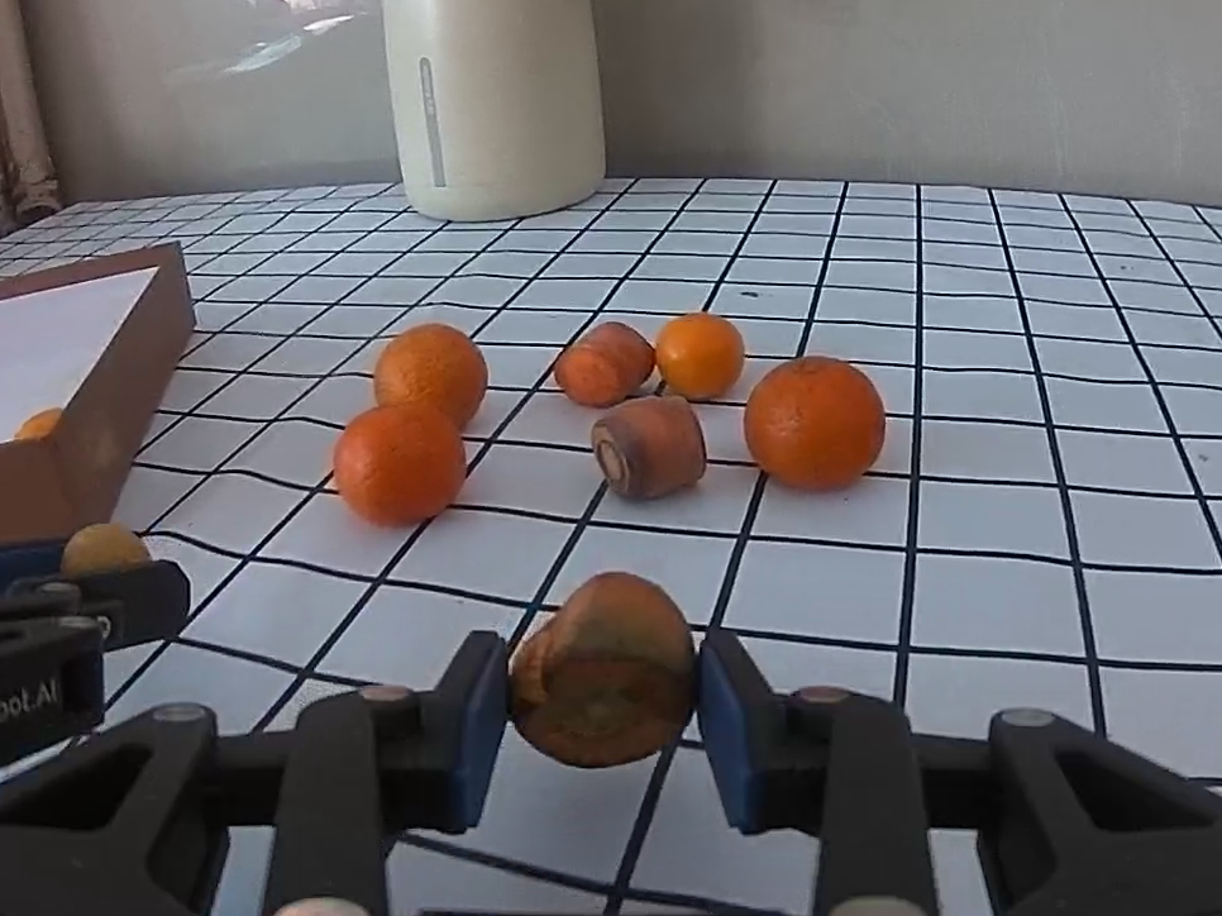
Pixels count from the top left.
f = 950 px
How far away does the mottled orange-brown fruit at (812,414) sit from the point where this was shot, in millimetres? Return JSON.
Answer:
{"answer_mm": 270}
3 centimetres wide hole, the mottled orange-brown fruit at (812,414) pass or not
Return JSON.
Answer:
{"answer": false}
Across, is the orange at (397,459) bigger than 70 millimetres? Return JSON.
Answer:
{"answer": false}
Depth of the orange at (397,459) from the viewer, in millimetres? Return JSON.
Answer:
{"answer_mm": 272}
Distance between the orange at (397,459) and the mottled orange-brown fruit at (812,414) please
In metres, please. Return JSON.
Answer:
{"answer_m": 0.121}
